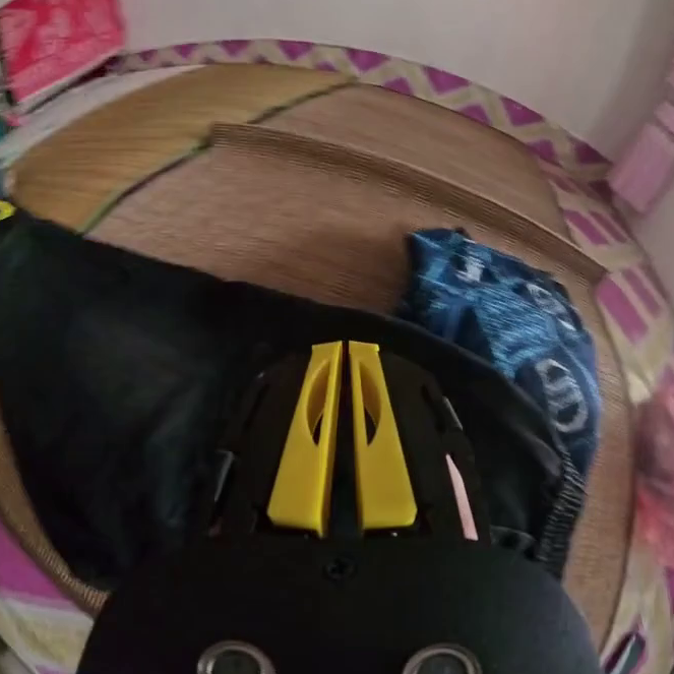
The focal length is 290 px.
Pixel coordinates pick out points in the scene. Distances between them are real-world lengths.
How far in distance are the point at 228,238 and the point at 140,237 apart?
157 millimetres

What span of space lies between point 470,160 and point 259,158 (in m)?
0.676

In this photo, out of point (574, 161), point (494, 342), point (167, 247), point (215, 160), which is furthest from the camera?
point (574, 161)

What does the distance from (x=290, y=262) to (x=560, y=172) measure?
4.885 ft

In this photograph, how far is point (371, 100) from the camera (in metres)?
1.010

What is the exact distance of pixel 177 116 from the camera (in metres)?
0.720

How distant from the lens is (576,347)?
1.028ft

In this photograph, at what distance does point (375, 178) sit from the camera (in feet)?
1.906

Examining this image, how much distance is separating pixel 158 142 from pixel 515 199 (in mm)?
1020

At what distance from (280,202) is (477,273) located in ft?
1.198

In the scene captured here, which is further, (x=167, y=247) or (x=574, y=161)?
(x=574, y=161)

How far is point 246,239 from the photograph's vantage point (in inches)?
17.23

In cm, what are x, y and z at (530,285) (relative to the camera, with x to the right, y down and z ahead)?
(30.0, -8.4, 38.9)

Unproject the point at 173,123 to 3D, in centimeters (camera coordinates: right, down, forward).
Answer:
(-51.3, -66.5, 68.3)

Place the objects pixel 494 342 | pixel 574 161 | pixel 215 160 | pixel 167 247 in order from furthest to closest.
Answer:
pixel 574 161
pixel 215 160
pixel 167 247
pixel 494 342

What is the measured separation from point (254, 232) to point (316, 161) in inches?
11.15

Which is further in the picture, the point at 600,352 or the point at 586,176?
the point at 586,176

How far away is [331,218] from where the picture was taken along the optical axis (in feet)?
1.621

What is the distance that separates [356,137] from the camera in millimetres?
740

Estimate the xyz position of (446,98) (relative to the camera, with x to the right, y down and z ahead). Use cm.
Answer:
(56.0, -126.8, 116.7)

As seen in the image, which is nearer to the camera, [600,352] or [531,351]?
[531,351]

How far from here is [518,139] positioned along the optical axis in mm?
1135

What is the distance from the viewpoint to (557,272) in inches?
20.16
